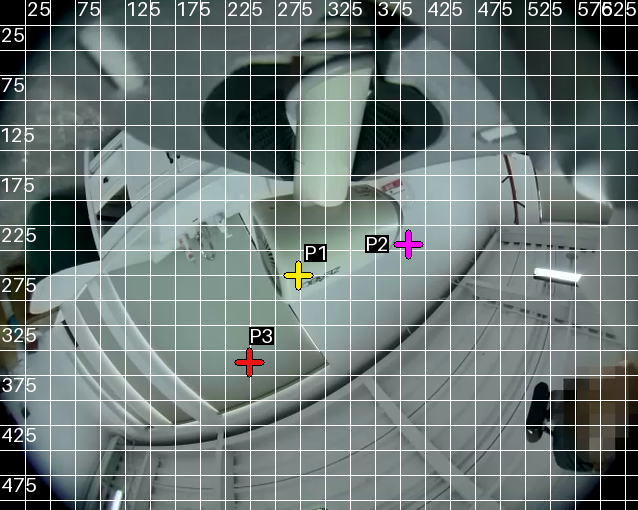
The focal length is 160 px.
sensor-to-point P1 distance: 0.08 metres
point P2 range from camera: 1.52 metres
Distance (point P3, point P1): 1.67 metres
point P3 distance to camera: 1.24 metres
